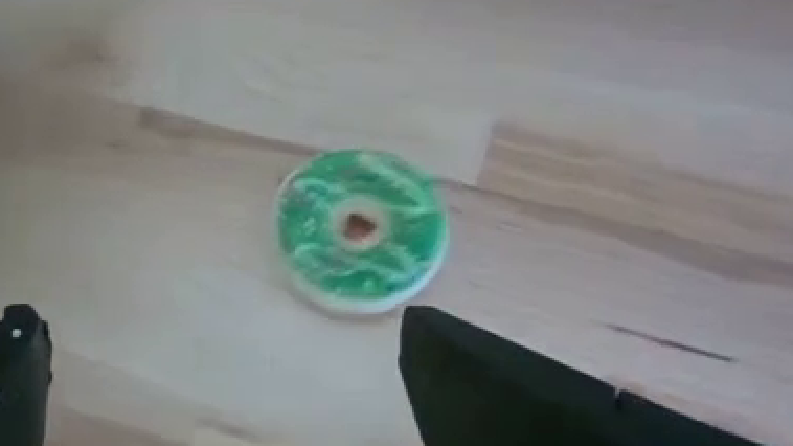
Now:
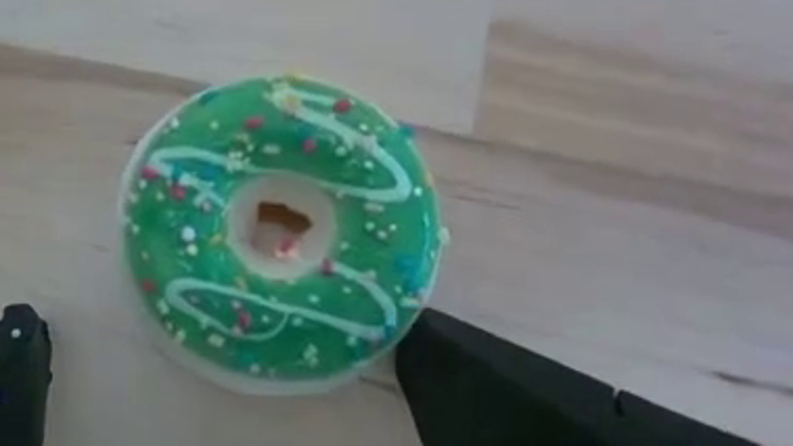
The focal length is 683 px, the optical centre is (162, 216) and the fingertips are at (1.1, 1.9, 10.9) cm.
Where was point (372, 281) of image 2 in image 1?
[404, 251]
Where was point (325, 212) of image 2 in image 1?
[382, 218]
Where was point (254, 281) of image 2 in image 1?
[343, 248]
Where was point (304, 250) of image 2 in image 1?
[371, 238]
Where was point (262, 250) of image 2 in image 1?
[349, 236]
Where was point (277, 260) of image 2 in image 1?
[356, 241]
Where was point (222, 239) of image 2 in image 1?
[328, 226]
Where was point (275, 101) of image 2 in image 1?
[361, 160]
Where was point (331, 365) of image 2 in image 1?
[379, 292]
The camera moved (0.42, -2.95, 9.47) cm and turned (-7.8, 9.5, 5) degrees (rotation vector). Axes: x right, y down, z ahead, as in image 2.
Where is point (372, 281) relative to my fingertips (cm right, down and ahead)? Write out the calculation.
Match in image 1: (404, 251)
Lens distortion: small
With the camera's turn undone = (404, 251) rotated by (7.8, -9.5, -5) degrees = (281, 143)
Shift in y = 143 − 281 = -138 px
Pixels from centre = 143 − 216 = -73 px
Depth = (focal length × move down − pixels from centre × move ahead) ÷ shift = (683 × (-2.95) − (-73) × 9.47) ÷ (-138) = (-2014.85 − (-691.31)) ÷ (-138) = -1323.54 ÷ (-138) = 9.6 cm
Right of the camera = (x − centre x) × depth ÷ focal length = (372 − 162) × 9.6 ÷ 683 = 3.0 cm
Down from the camera = (y − centre y) × depth ÷ focal length = (281 − 216) × 9.6 ÷ 683 = 0.9 cm
Offset = (right, down, depth) − fingertips = (3.0, 0.9, 9.6) − (1.1, 1.9, 10.9) = (1.9, -1.0, -1.3) cm
Would closing now pinch that exact spot? maybe
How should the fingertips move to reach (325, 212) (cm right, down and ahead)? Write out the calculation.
Match in image 1: (382, 218)
Lens distortion: small
With the camera's turn undone = (382, 218) rotated by (7.8, -9.5, -5) degrees = (259, 112)
Shift in y = 112 − 212 = -100 px
Pixels from centre = 112 − 216 = -104 px
Depth = (focal length × move down − pixels from centre × move ahead) ÷ shift = (683 × (-2.95) − (-104) × 9.47) ÷ (-100) = (-2014.85 − (-984.88)) ÷ (-100) = -1029.97 ÷ (-100) = 10.3 cm
Right of the camera = (x − centre x) × depth ÷ focal length = (325 − 162) × 10.3 ÷ 683 = 2.5 cm
Down from the camera = (y − centre y) × depth ÷ focal length = (212 − 216) × 10.3 ÷ 683 = -0.1 cm
Offset = (right, down, depth) − fingertips = (2.5, -0.1, 10.3) − (1.1, 1.9, 10.9) = (1.4, -2.0, -0.6) cm
Would closing now pinch that exact spot? no
